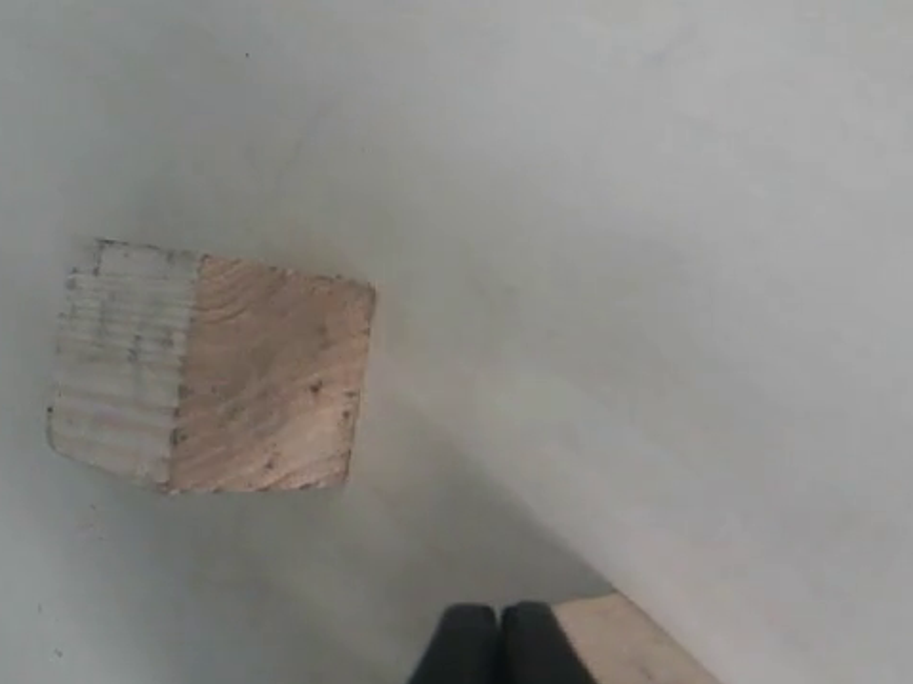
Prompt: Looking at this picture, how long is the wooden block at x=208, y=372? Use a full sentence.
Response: The span of the wooden block at x=208, y=372 along its longest direction is 70 millimeters.

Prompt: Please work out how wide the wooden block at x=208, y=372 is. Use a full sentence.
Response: The true width of the wooden block at x=208, y=372 is 48 millimeters.

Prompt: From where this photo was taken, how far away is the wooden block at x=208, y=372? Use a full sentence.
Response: Seen from the camera, the wooden block at x=208, y=372 lies at a depth of 194 millimeters.

